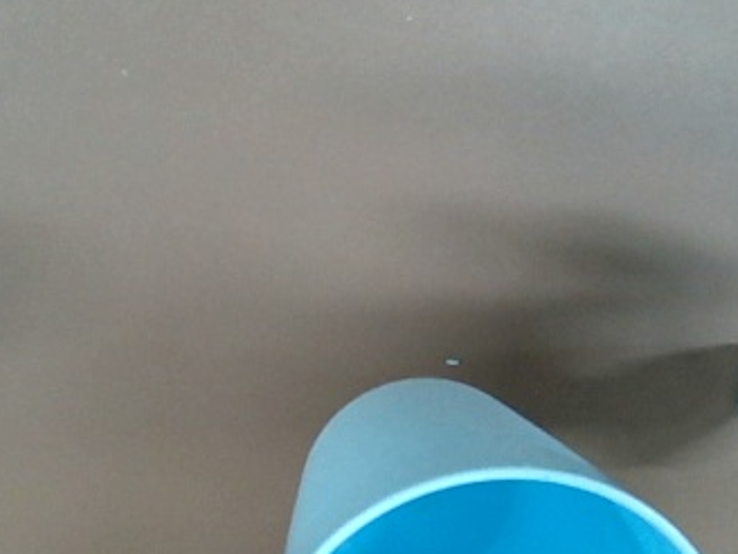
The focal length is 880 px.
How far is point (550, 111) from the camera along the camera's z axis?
1.571ft

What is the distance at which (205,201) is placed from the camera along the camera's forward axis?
453mm

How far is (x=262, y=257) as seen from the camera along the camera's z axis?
469 millimetres

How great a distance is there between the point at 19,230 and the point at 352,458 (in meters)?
0.326

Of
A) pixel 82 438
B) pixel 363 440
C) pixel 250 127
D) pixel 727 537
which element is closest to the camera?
pixel 363 440

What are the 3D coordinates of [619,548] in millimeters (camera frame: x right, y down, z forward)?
(51, 55, 177)

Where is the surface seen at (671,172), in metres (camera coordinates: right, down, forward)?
(0.171, -0.059, 0.505)

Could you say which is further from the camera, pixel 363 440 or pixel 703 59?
pixel 703 59

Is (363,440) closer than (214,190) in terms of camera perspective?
Yes

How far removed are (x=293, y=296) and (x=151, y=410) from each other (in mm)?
103

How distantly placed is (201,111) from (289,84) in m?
0.046

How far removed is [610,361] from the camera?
21.06 inches

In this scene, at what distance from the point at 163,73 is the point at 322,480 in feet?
1.024

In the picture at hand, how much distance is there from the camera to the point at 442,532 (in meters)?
0.225

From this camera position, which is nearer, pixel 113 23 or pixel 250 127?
pixel 113 23

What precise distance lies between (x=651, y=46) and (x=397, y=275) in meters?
0.184

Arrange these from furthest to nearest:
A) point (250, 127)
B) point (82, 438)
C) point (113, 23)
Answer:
1. point (82, 438)
2. point (250, 127)
3. point (113, 23)

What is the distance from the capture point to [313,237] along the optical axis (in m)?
0.471

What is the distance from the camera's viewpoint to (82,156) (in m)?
0.433

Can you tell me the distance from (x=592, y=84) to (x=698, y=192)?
95mm

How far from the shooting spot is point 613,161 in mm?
495

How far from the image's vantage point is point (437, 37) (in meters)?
0.454

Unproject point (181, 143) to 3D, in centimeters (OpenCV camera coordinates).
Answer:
(-9.5, -6.7, 44.1)
